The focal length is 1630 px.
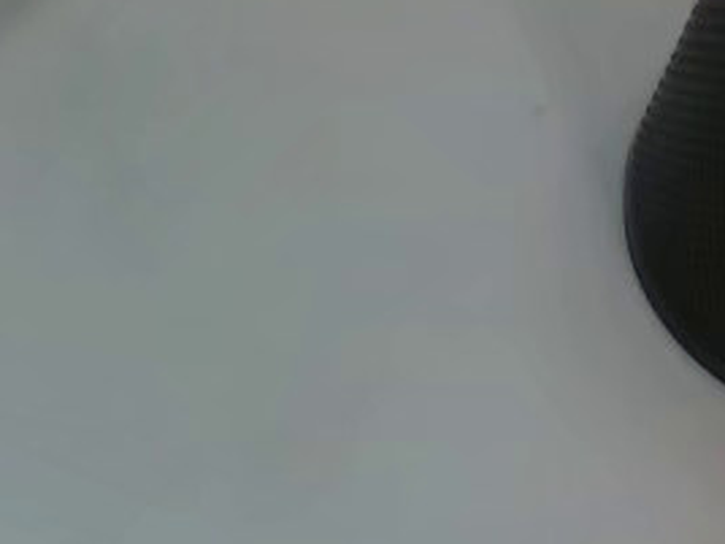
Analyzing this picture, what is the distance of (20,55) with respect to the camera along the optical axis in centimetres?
29.4

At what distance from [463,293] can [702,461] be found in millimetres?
47

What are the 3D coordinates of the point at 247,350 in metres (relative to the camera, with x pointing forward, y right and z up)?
(0.276, -0.019, -0.013)

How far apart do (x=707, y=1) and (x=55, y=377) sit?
0.118 m

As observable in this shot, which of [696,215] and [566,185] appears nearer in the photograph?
[696,215]

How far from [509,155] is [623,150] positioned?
0.063 feet

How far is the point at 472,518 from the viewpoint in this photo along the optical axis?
267mm

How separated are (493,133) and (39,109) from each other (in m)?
0.080

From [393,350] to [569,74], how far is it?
0.059m

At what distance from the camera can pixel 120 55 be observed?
0.295 meters

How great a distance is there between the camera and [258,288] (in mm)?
280

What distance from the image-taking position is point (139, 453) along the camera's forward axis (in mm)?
269

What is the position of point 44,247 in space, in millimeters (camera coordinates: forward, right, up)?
(282, -55, 4)

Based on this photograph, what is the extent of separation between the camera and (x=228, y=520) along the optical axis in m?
0.266

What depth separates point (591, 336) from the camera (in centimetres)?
27.9

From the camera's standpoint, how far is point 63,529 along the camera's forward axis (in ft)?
0.866

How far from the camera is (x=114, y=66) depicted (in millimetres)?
294

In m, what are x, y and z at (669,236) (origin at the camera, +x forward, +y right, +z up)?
(0.263, 0.047, 0.005)
